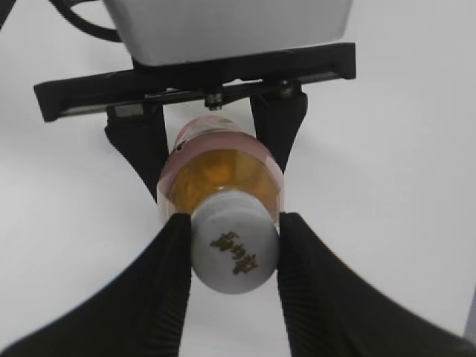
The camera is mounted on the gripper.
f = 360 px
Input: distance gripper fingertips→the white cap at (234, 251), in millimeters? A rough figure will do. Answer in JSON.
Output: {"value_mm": 3}
